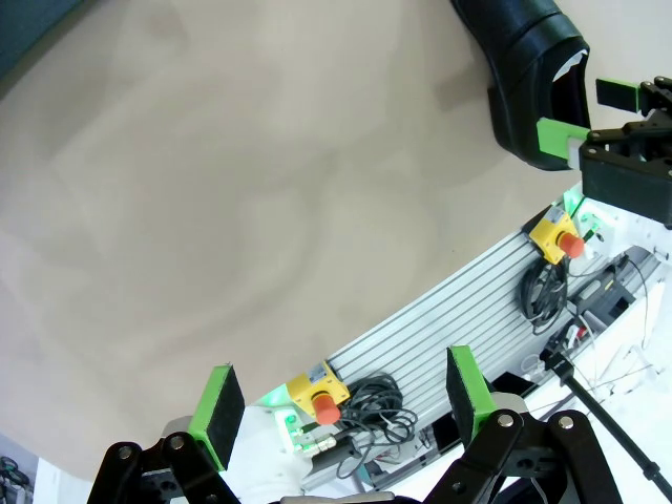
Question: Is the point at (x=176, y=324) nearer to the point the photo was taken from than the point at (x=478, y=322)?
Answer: yes

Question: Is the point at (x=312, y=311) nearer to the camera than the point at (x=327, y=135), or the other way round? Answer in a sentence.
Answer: The point at (x=327, y=135) is in front.

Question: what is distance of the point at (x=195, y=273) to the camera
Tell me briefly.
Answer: 318 mm or so.

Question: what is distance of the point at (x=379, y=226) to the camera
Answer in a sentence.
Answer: That's 358 mm.

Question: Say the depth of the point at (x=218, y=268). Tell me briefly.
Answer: Roughly 323 mm from the viewpoint.

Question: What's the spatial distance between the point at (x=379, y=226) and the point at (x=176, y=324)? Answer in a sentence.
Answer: My estimate is 214 mm.

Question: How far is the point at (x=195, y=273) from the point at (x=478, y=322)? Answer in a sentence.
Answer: They're about 575 mm apart.

